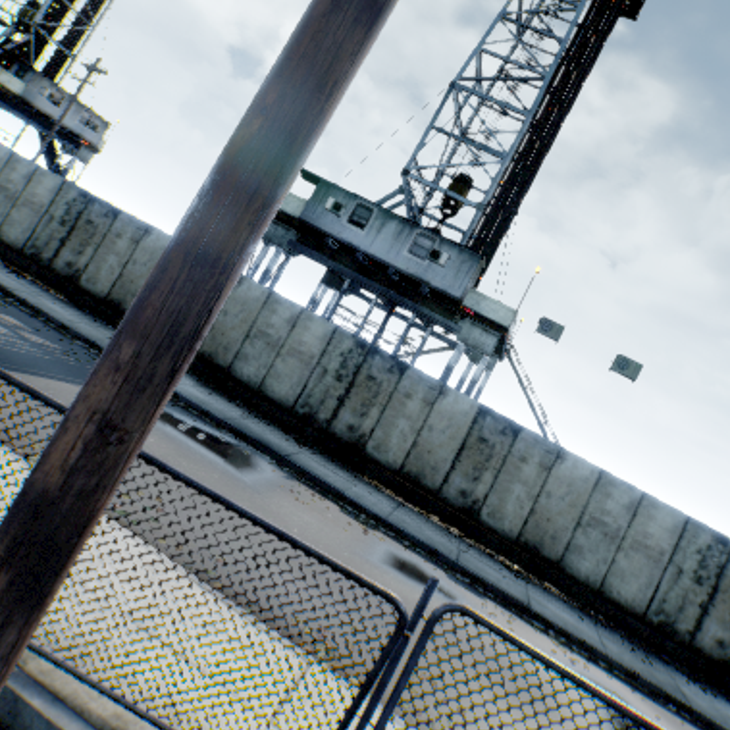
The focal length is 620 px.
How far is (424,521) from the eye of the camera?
17050mm

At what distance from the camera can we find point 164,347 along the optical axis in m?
1.66

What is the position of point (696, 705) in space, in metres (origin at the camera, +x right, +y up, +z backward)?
(7.07, -7.11, -13.75)

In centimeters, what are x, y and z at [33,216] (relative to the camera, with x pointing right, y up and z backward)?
(-1127, 518, -2133)

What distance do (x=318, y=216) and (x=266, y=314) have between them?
5585mm

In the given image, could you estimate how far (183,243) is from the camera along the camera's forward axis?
1640 mm

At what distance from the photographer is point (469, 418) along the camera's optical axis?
702 inches

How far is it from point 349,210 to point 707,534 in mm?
15398

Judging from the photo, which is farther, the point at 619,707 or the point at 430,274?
the point at 430,274

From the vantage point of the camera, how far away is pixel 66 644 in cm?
581

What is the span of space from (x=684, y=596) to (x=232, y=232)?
1824 centimetres

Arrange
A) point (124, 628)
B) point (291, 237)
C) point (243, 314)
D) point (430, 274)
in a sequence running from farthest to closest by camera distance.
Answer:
1. point (291, 237)
2. point (430, 274)
3. point (243, 314)
4. point (124, 628)

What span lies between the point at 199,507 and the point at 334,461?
25.2 ft

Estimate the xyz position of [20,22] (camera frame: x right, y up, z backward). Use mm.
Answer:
(-22302, 22317, -38747)

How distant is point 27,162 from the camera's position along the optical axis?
2156 centimetres

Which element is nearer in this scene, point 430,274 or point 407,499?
point 407,499

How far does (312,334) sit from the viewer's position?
1898 cm

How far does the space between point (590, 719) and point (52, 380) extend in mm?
11545

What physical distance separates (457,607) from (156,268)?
12.0ft

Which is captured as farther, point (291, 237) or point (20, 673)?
point (291, 237)

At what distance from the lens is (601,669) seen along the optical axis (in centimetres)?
1353

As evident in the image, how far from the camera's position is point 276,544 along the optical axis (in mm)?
10878

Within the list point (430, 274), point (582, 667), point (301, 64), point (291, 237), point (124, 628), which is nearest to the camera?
point (301, 64)
